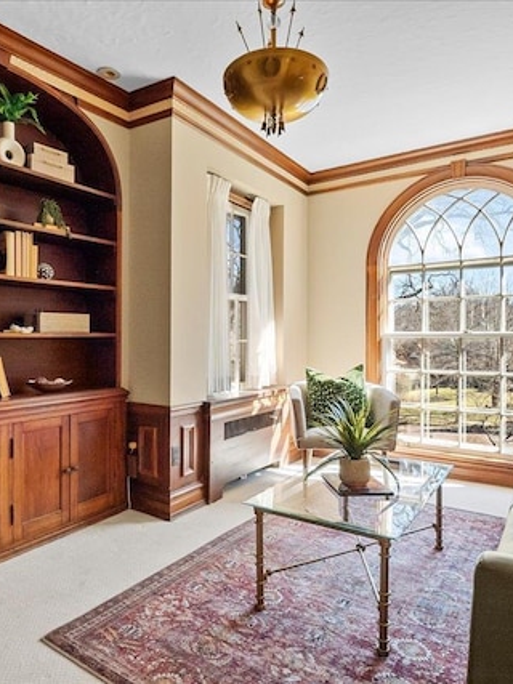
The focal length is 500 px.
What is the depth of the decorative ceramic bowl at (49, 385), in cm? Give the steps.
Opposite edges: (26, 383), (73, 383)
Real size ≈ 29.0 cm
Size in the image = 73 − 26 = 47 px
Distance from the camera = focal length × real size / size in the image = 500 × 29.0 / 47 = 308.5 cm
